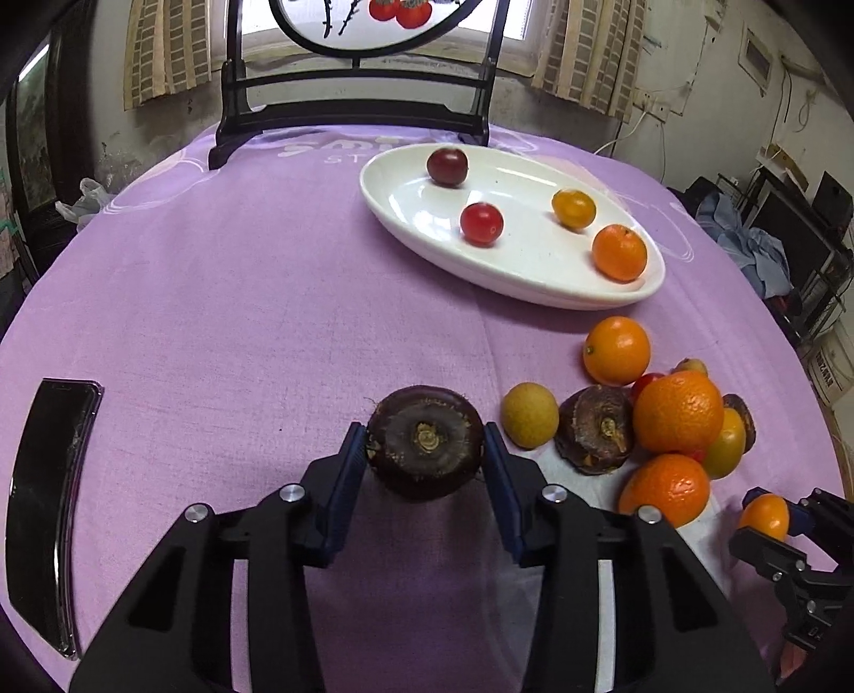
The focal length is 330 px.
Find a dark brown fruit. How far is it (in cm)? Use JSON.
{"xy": [425, 434], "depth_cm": 10.8}
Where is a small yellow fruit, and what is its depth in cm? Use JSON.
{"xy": [529, 408], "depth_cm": 12.8}
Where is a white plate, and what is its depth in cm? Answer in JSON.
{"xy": [538, 260], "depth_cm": 22.0}
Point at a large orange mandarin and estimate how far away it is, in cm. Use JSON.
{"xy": [677, 410], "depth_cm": 9.8}
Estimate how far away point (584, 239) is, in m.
0.26
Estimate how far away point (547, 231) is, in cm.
25.4
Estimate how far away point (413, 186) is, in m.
0.26
